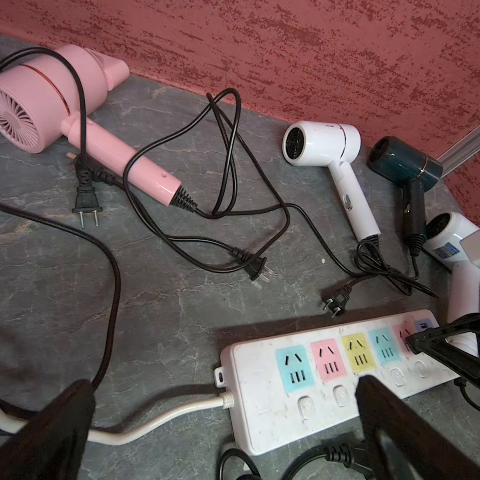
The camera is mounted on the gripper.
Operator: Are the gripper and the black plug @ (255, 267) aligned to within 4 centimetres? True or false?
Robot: false
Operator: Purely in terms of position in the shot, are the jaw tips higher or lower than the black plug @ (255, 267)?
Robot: lower
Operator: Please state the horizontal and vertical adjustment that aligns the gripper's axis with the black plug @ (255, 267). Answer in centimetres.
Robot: right by 3.5 centimetres, then down by 7.9 centimetres
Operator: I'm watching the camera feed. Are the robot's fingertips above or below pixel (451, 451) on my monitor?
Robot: above
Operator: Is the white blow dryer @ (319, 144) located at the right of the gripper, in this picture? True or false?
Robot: true
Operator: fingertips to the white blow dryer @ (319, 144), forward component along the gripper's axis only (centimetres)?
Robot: 37.1 centimetres
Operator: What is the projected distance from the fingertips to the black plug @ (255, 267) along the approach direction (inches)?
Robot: 7.8 inches
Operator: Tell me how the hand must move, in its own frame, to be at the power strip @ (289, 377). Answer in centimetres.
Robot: right by 5.9 centimetres, then down by 12.7 centimetres, then forward by 10.2 centimetres
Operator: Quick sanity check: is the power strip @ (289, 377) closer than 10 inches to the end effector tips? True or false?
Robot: true
